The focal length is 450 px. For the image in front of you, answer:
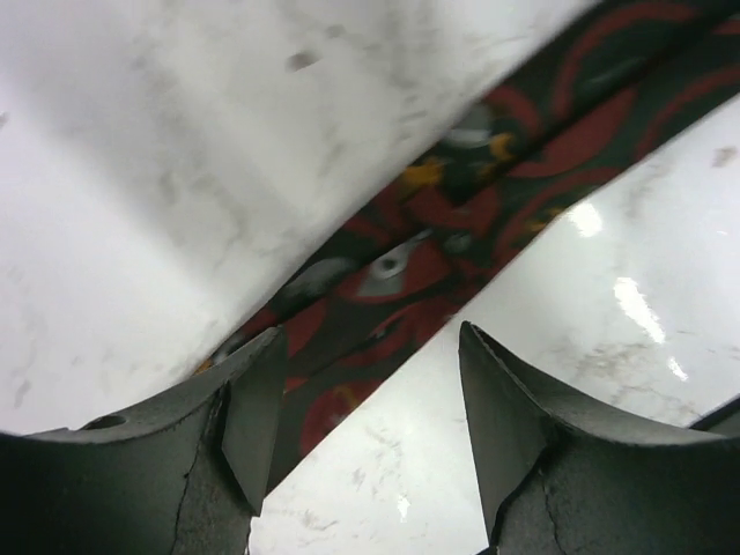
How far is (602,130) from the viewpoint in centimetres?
17.9

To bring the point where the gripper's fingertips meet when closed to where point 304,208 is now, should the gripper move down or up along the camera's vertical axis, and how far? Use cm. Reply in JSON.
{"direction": "up", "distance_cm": 4.8}

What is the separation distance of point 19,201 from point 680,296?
11.93 inches

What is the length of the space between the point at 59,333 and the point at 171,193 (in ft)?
0.275

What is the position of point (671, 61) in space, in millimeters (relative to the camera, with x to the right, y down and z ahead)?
(114, -84, 174)

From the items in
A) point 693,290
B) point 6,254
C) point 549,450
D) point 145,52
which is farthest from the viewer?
point 693,290

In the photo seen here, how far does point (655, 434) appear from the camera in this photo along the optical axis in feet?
0.211

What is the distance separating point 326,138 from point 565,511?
0.505 ft

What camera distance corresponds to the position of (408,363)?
0.740 feet

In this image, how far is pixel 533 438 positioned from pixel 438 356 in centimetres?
14.6

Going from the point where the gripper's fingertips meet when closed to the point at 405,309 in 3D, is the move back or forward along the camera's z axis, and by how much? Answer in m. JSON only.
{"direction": "forward", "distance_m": 0.055}

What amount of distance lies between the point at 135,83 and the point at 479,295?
0.167m

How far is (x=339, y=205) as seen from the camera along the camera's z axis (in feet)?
0.630

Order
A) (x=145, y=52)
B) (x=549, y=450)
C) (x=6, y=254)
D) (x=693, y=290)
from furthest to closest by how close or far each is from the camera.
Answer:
(x=693, y=290) > (x=6, y=254) > (x=145, y=52) > (x=549, y=450)

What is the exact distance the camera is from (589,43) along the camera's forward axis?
0.174 metres

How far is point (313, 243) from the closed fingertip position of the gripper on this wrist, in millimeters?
64

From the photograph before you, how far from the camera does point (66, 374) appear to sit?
0.677ft

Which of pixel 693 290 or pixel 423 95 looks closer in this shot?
pixel 423 95

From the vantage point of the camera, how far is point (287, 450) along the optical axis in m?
0.229

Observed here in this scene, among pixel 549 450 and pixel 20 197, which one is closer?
pixel 549 450

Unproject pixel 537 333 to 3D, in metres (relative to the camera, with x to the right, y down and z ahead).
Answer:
(0.081, 0.027, 0.228)

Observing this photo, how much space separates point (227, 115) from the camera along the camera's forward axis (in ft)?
0.571

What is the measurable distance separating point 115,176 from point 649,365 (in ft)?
0.898

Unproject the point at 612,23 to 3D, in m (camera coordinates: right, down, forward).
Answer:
(0.090, -0.098, 0.172)

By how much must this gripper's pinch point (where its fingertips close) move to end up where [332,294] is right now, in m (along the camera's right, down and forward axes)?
(-0.018, -0.012, 0.050)

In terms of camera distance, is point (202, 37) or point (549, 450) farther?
point (202, 37)

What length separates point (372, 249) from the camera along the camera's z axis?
19.5 cm
